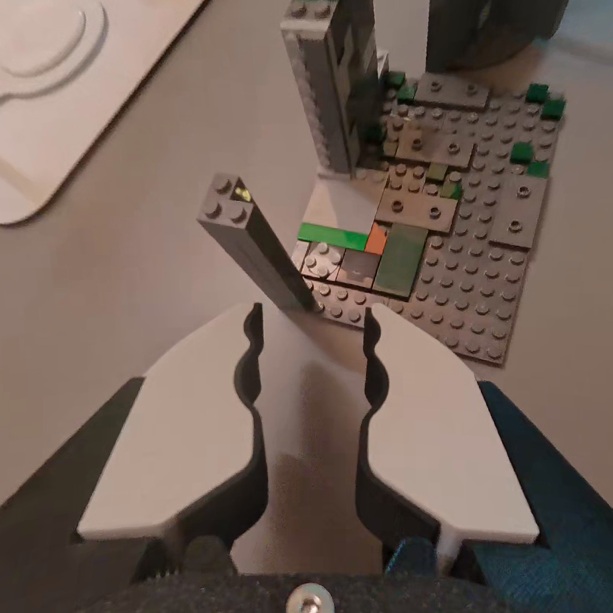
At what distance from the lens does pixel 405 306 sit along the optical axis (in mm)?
170

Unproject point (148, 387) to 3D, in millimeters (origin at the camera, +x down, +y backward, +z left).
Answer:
(19, -88, 35)

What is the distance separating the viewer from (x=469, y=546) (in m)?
0.06

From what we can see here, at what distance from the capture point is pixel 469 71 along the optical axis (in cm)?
20.3

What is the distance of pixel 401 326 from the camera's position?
112 mm

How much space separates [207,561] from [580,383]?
0.15 metres

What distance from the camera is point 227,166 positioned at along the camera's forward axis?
217mm

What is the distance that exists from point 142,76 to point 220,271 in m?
0.14

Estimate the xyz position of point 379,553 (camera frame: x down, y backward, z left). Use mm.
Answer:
(93, -140, -27)

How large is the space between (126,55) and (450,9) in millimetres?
190

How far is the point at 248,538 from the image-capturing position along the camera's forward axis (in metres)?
0.15

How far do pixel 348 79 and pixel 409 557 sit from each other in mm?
157

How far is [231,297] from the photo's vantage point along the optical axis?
0.19 m

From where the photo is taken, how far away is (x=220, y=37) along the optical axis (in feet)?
0.82

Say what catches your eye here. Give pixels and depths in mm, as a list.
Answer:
- desk (73, 349): 200 mm
- dark green tile (401, 266): 172 mm
- thin dark grey column (253, 246): 122 mm
- bright green tile (333, 237): 183 mm
- taller grey slab tower (335, 56): 139 mm
- grey studded baseplate (474, 287): 166 mm
